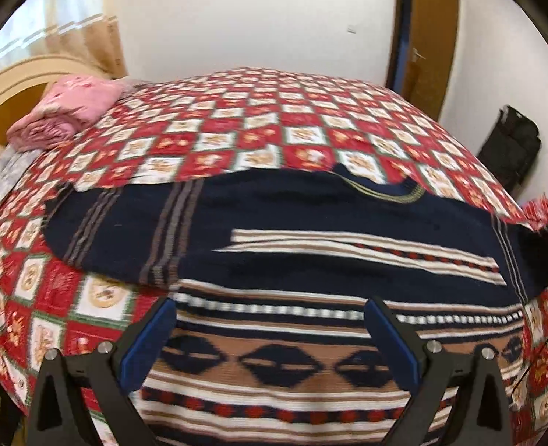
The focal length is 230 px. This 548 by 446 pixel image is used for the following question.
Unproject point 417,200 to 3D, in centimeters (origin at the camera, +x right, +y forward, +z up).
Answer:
(21.2, 28.6, 3.5)

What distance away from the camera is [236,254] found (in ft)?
0.69

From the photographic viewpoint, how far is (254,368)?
15.0 centimetres

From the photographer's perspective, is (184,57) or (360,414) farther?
(184,57)

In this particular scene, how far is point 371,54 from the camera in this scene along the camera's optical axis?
1.64 meters

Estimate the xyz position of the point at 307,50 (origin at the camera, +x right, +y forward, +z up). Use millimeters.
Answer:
(315, 1609, 1584)

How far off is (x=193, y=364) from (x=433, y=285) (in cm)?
25.3

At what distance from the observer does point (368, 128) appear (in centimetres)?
50.7

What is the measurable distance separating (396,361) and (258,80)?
1106 mm

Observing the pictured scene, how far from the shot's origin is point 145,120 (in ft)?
1.87

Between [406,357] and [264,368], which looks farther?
[264,368]

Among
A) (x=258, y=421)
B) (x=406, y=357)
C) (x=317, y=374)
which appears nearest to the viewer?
(x=406, y=357)

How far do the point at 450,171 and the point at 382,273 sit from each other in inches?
16.13

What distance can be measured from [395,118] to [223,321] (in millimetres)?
766

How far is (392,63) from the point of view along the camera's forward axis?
1.66 m

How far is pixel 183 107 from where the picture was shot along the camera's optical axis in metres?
0.63

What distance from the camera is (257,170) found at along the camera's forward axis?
12.40 inches

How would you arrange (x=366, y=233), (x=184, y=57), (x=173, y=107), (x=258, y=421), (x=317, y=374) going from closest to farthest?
(x=258, y=421) < (x=317, y=374) < (x=366, y=233) < (x=173, y=107) < (x=184, y=57)

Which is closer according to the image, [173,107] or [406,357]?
[406,357]

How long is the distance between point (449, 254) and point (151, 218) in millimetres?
403

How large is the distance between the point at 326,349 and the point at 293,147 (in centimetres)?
35.1

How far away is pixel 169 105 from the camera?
667mm

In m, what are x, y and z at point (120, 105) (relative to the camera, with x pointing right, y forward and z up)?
(-0.700, 0.761, 0.553)
